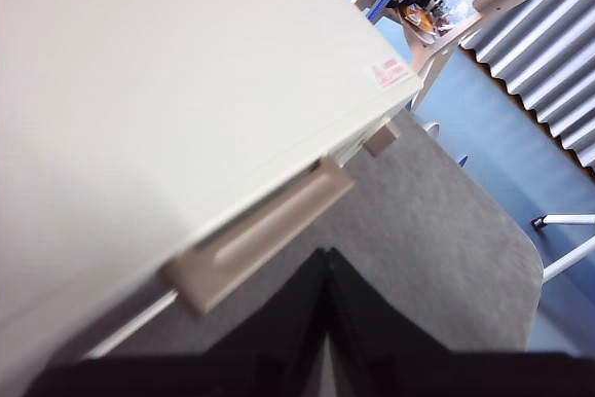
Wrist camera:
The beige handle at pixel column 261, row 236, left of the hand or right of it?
For the beige handle at pixel column 261, row 236, it's left.

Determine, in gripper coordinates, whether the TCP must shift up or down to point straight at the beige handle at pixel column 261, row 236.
It's down.

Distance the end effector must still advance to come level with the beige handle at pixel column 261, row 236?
Still 10.4 cm.

